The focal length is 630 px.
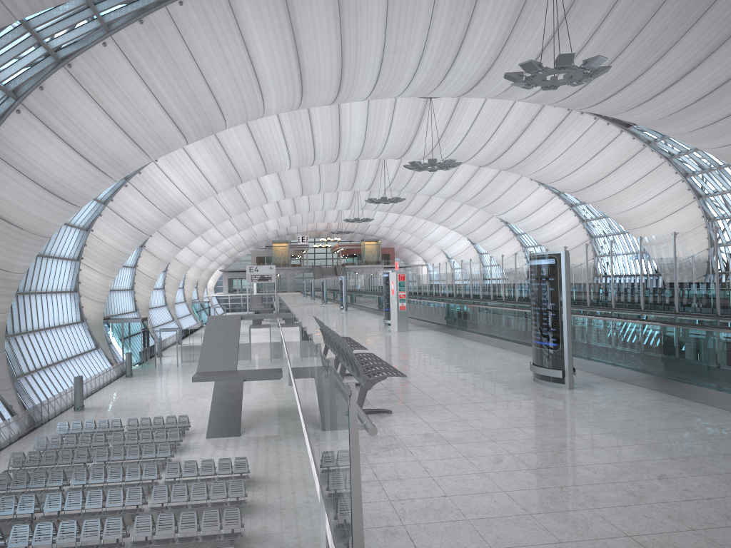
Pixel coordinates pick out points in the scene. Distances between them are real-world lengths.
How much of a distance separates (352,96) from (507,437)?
3004 cm

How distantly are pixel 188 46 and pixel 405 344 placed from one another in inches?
676

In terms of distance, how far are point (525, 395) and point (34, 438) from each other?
87.4ft

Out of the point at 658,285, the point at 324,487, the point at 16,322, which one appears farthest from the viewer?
the point at 16,322

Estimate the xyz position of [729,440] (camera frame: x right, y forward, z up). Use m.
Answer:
(3.29, 5.73, -1.51)

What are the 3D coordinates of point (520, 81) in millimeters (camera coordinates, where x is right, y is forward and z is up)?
(6083, 24801, 7537)

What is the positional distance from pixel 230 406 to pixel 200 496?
38.6 feet

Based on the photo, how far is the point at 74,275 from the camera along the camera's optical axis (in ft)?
147

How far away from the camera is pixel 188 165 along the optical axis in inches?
1745

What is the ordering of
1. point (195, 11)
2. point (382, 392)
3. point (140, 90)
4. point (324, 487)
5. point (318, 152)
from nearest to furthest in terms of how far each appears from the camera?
point (324, 487) < point (382, 392) < point (195, 11) < point (140, 90) < point (318, 152)

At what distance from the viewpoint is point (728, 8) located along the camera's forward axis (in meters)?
28.0

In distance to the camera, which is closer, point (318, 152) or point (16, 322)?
point (16, 322)

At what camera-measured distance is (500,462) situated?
5.26 m

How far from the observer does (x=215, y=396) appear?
30560 millimetres

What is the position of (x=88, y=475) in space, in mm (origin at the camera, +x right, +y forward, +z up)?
(-8884, 20278, -6460)

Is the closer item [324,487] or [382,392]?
[324,487]

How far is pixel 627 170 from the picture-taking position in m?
49.8

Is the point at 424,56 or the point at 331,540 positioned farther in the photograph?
the point at 424,56

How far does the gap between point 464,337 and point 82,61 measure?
18.5m

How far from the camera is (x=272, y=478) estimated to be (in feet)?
69.9

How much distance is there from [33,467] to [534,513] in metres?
24.2

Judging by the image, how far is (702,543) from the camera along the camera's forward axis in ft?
11.7

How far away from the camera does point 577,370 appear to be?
10236 mm
